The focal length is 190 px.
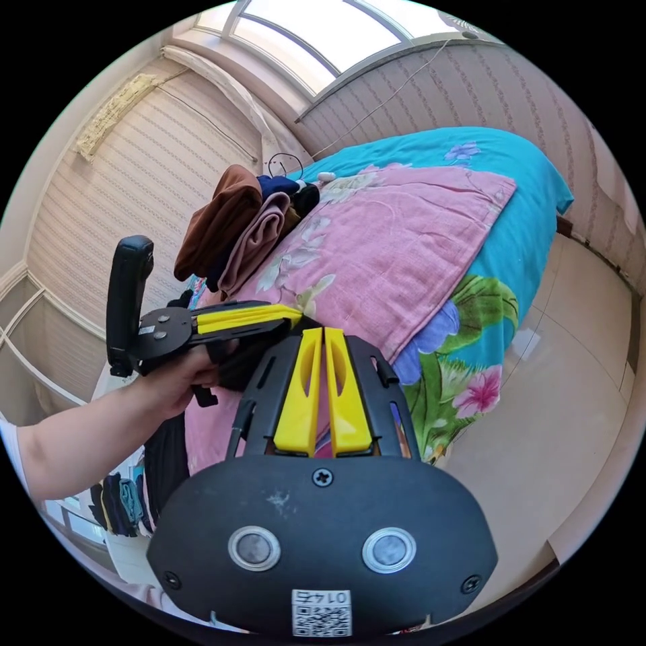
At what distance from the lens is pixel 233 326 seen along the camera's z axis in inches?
5.92

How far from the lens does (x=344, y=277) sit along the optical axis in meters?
0.196

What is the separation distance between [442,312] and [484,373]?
7.2 centimetres

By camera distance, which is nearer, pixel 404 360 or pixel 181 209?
pixel 404 360

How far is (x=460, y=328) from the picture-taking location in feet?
0.415

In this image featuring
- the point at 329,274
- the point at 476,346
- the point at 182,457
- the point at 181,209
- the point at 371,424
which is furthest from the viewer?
the point at 181,209

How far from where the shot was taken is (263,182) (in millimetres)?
347

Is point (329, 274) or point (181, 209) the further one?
point (181, 209)

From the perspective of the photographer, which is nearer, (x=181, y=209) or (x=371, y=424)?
(x=371, y=424)

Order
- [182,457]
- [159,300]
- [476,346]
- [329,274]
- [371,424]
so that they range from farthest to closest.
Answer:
[159,300] → [182,457] → [329,274] → [476,346] → [371,424]

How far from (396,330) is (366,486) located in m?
0.118

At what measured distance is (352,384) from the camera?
3.16 inches

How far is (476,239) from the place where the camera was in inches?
4.68

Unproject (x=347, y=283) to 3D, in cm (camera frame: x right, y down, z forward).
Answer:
(2.3, -4.8, 18.9)

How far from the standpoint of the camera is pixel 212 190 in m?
1.257

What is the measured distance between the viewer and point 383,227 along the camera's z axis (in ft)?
0.652

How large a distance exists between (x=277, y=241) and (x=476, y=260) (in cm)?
37.4

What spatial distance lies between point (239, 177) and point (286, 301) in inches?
13.96

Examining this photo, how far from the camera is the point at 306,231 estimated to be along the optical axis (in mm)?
333

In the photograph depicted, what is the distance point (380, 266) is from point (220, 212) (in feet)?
1.065

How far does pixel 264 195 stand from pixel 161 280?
1896 millimetres

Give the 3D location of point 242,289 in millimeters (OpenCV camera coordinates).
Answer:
(-188, -94, 401)

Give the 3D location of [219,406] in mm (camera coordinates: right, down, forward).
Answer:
(-163, 118, 250)
